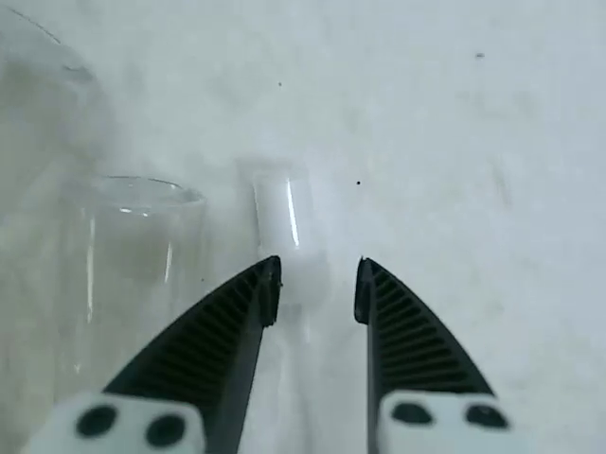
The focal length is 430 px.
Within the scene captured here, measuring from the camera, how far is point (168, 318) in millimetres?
168

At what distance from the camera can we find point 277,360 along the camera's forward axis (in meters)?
0.168

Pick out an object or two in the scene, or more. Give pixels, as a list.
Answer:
- clear bottle (133, 246)

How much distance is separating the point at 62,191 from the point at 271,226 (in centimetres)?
8.1

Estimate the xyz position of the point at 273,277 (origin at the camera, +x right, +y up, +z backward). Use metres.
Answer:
(-0.012, -0.015, -0.130)

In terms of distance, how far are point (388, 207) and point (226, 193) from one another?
60 mm

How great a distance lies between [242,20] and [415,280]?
0.112 metres

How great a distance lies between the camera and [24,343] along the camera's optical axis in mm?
174

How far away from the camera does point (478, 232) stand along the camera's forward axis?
15.3 cm

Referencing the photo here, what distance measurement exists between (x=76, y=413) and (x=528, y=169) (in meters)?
0.148

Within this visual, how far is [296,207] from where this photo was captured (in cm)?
15.5

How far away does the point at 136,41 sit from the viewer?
154 millimetres

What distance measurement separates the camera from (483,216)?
0.500 feet

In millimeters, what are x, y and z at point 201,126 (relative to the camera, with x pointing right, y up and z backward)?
(-40, 37, -156)

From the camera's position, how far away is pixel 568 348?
0.158m
